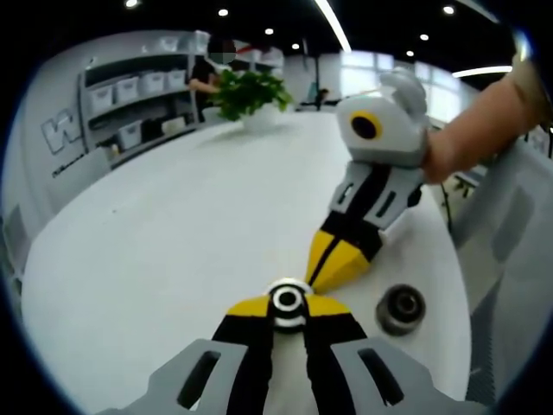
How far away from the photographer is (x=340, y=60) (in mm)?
3427

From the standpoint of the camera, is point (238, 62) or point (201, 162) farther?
point (238, 62)

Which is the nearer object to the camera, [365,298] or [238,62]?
[365,298]

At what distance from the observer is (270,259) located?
7.09 inches

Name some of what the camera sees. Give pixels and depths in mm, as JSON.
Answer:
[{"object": "wheel", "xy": [287, 299], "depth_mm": 125}]

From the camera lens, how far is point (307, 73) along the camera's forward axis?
3831 mm

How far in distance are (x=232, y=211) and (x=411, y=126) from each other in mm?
234

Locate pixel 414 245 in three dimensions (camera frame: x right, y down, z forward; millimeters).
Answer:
(155, 40, 176)

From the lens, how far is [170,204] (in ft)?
0.92

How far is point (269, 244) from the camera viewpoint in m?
0.20

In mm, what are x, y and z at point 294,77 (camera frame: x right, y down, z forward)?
(293, -3666, 4021)

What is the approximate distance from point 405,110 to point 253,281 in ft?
0.64

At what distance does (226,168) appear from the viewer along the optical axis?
396 millimetres

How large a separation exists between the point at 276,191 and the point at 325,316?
0.23 meters

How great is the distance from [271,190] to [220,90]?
607 millimetres

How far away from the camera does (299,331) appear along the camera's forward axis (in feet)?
0.39

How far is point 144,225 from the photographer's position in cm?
23.5

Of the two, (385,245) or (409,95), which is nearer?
(409,95)
